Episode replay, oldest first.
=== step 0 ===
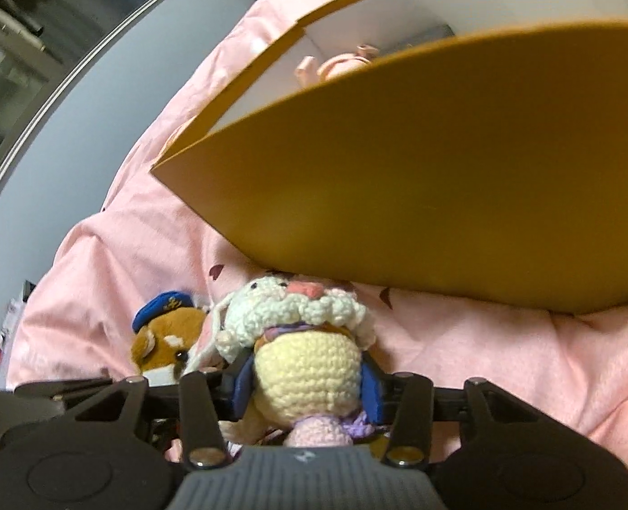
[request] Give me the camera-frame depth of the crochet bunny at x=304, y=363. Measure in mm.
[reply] Roughly 107 millimeters
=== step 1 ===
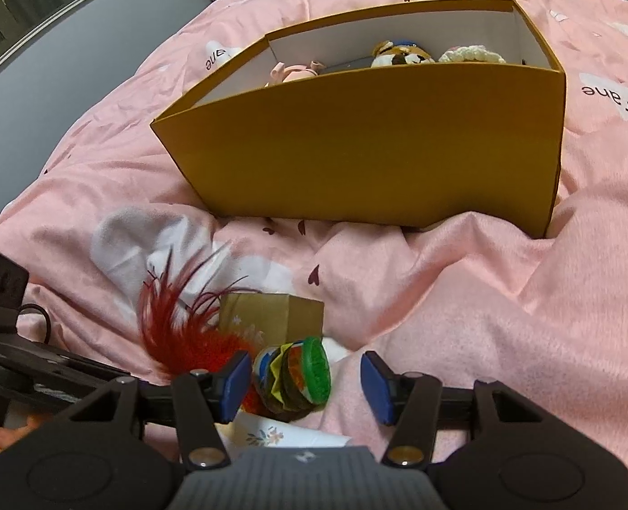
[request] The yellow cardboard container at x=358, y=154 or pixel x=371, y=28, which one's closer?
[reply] The yellow cardboard container at x=358, y=154
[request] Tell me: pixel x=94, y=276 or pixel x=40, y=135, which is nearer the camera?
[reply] Pixel x=94, y=276
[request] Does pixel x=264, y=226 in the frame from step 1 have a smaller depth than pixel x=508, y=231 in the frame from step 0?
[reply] No
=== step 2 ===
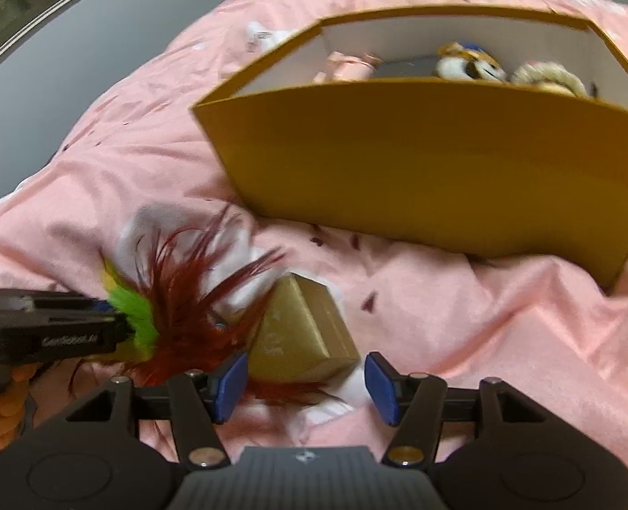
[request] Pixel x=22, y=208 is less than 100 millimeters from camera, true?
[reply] No
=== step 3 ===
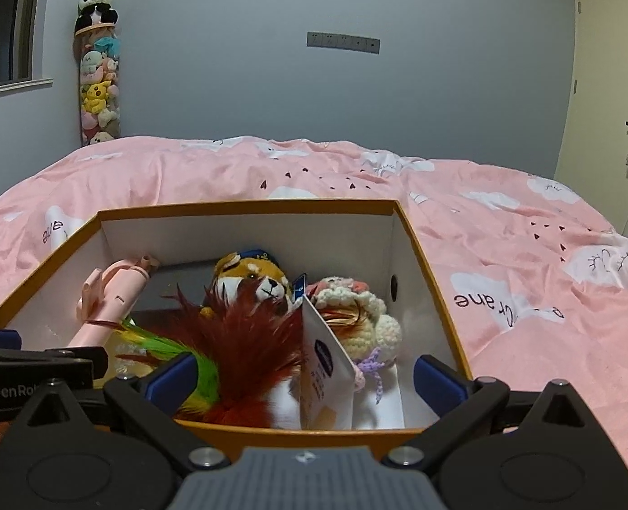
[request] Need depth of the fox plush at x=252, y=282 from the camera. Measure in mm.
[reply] Roughly 267 millimeters
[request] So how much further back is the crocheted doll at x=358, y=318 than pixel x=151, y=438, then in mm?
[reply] Roughly 177 millimeters
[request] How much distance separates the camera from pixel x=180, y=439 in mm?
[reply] Roughly 58 millimeters
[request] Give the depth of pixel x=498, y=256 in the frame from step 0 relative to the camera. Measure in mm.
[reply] Roughly 108 millimeters
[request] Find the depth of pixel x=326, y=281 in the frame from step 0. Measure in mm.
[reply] Roughly 212 millimeters
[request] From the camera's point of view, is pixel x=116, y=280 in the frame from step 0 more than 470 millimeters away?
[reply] No
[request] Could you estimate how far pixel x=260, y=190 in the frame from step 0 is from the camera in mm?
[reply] Roughly 152 millimeters
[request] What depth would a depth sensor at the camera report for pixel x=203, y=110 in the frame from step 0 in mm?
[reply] Roughly 217 millimeters
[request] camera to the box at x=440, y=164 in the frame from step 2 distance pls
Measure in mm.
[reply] Roughly 162 millimeters
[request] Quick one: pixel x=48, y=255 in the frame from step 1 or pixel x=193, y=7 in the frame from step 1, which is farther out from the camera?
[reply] Pixel x=193, y=7 in the frame from step 1
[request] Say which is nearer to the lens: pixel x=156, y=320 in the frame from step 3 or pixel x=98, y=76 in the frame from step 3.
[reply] Pixel x=156, y=320 in the frame from step 3
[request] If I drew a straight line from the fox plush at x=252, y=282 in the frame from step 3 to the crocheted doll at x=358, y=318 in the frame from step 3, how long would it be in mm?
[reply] Roughly 90 millimeters
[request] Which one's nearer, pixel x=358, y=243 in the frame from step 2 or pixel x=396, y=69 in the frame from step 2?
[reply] Pixel x=358, y=243 in the frame from step 2
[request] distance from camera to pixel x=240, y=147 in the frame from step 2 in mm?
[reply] Roughly 232 millimeters
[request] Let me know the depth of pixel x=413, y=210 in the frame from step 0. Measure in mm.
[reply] Roughly 113 millimeters
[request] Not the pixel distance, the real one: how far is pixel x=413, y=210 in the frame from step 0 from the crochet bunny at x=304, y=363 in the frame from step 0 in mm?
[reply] Roughly 63 millimeters
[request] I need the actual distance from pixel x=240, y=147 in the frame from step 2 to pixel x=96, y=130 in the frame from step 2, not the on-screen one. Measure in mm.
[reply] Roughly 449 millimeters
